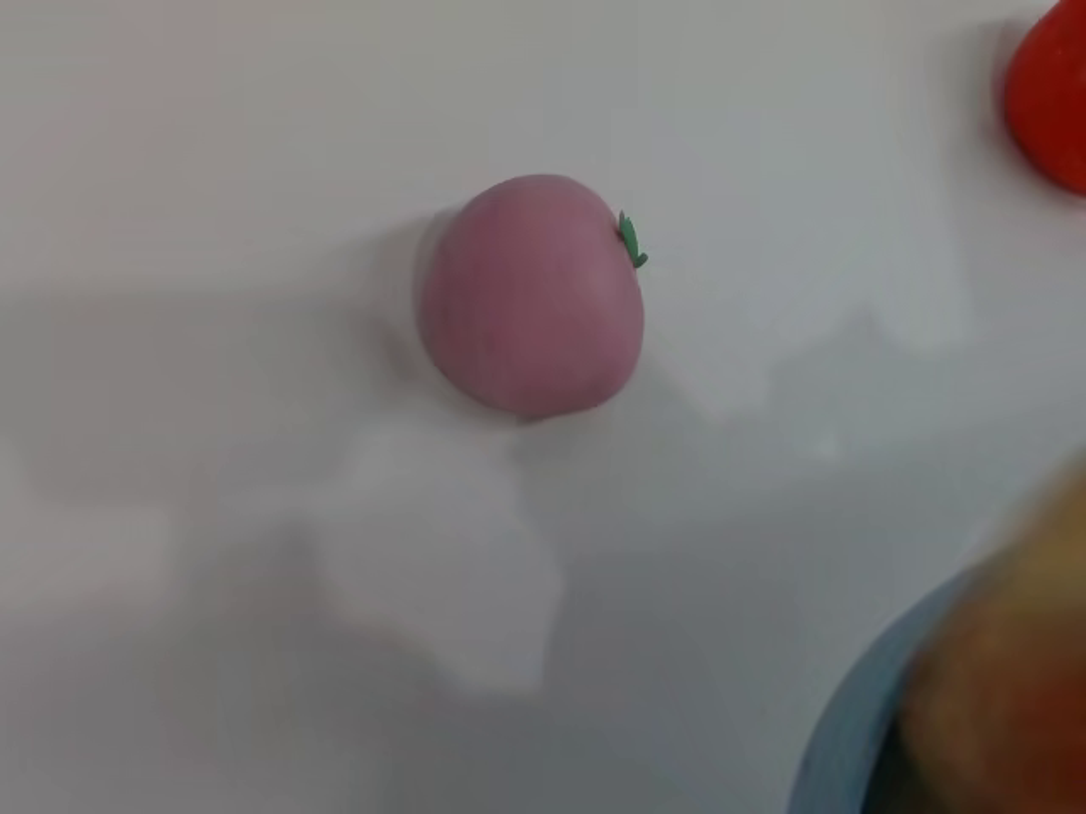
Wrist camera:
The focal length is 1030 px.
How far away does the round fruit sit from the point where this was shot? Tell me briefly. 24.6cm from the camera.
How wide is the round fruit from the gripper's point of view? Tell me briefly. I'd say 5.9cm.
